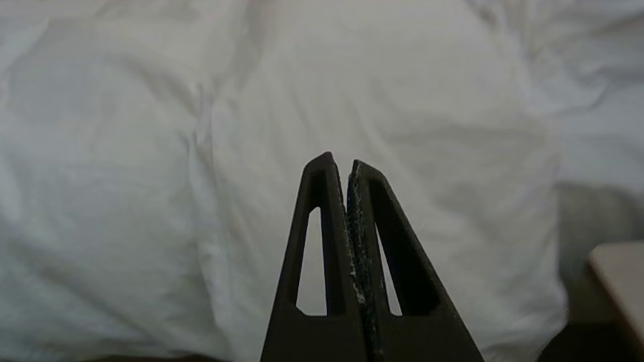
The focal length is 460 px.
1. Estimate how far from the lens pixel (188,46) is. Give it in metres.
0.559
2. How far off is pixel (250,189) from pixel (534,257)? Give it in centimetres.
25.5
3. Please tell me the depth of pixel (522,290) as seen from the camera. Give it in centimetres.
40.2
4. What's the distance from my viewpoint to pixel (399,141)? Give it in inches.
16.2
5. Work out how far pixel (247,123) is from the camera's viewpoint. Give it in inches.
16.0
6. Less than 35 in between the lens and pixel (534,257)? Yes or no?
yes
